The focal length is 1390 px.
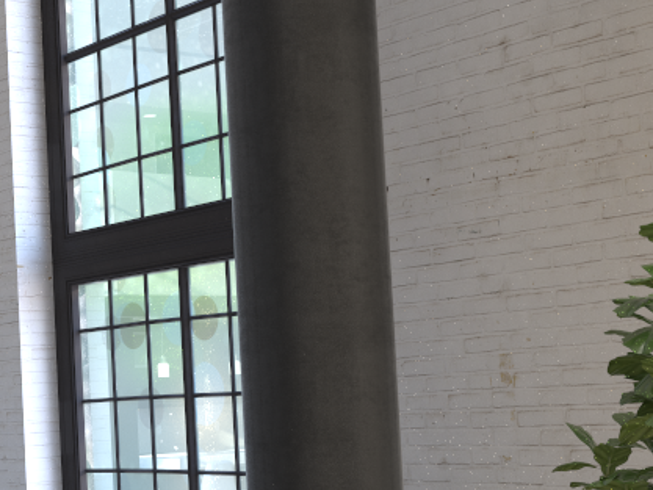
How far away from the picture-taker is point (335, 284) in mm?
4521

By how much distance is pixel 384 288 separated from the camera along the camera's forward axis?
15.3 ft

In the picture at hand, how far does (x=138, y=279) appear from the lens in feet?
26.2

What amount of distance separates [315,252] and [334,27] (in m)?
0.74

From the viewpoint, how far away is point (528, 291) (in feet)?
18.3

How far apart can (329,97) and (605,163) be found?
50.8 inches

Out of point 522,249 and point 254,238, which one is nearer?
point 254,238

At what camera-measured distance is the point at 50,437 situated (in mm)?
8359

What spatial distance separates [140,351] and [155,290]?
38 cm

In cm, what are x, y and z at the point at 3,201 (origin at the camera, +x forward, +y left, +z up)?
(847, 199, 28)

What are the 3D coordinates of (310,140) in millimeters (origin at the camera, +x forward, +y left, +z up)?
(4561, 54, 339)

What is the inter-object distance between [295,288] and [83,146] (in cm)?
420

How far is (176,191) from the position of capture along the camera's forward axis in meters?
7.69

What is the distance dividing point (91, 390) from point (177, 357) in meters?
0.88

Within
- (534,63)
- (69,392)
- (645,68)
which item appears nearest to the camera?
(645,68)

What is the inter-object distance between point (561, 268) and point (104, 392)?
3.59 metres

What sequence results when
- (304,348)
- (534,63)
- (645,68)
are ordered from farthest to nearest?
(534,63)
(645,68)
(304,348)

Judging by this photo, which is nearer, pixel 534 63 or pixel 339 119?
pixel 339 119

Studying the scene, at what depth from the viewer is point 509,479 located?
5614mm

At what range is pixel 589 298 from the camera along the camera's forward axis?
538cm

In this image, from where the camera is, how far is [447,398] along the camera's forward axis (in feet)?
19.2

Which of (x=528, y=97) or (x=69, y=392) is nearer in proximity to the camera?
(x=528, y=97)

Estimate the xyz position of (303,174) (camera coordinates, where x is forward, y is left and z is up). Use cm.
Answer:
(455, 8, 23)
